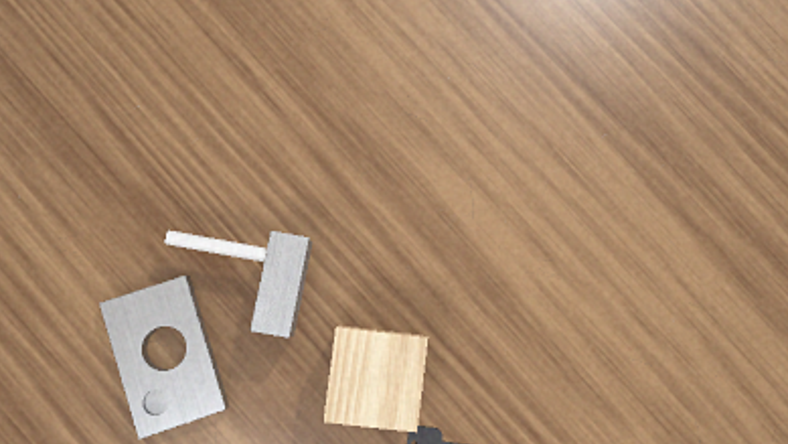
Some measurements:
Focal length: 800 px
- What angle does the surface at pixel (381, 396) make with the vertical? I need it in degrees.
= 90
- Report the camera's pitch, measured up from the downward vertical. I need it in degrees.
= 7
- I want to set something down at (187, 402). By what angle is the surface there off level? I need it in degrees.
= 0
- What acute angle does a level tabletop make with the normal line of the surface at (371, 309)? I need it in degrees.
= 90
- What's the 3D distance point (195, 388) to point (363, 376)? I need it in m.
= 0.117
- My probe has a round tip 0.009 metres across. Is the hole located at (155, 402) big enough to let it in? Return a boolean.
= True
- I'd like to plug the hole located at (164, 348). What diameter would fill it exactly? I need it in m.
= 0.029
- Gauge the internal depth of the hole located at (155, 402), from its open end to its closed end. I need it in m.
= 0.006
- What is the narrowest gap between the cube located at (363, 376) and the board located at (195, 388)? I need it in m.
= 0.065
